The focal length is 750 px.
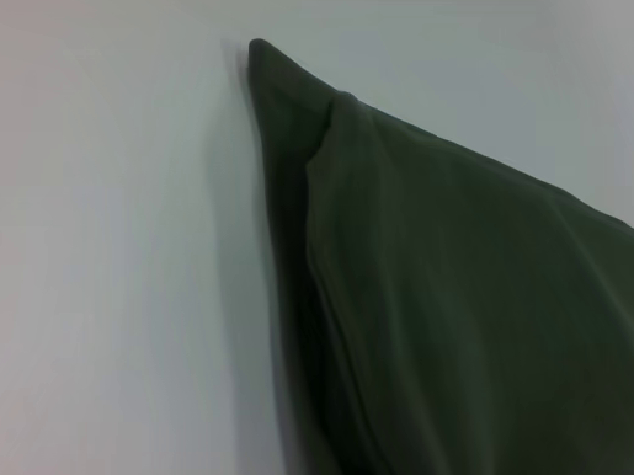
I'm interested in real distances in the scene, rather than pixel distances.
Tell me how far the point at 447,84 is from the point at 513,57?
98 mm

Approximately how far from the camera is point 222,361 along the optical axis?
217mm

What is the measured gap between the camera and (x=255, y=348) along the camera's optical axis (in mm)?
227

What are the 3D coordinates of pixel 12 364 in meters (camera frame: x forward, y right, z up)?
(0.179, -0.073, -0.031)

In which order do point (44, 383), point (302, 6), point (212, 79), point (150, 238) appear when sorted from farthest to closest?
point (302, 6) > point (212, 79) > point (150, 238) > point (44, 383)

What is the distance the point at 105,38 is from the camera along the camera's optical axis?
0.26 meters

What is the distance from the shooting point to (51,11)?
9.99 inches

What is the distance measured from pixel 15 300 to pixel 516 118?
1.054ft

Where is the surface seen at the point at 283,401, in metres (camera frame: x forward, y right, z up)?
(0.223, -0.010, -0.049)

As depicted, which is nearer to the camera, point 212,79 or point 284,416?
point 284,416

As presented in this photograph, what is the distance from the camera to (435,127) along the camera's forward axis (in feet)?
1.22

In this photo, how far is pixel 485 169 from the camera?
0.37 meters

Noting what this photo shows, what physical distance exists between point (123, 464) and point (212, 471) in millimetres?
25

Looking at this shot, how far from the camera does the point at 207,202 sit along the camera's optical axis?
0.25 meters

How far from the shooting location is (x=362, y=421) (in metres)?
0.23

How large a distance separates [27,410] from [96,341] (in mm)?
26

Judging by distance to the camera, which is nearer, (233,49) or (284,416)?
(284,416)

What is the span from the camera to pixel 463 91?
41.3cm

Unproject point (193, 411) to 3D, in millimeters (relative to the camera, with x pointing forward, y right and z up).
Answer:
(202, -33, -47)

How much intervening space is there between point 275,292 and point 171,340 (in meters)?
0.05

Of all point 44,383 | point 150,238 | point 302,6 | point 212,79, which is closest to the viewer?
point 44,383

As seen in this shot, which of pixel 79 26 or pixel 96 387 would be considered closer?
pixel 96 387
